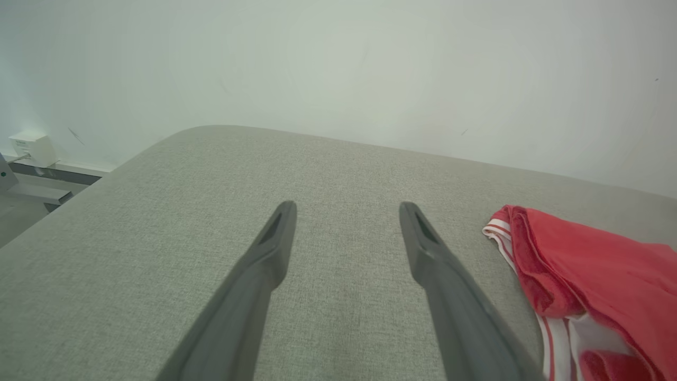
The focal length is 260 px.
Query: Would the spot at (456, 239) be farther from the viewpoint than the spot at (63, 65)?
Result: No
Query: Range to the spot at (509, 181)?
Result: Approximately 0.391 meters
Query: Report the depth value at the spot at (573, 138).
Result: Approximately 0.604 meters
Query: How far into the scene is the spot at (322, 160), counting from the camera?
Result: Approximately 0.372 meters
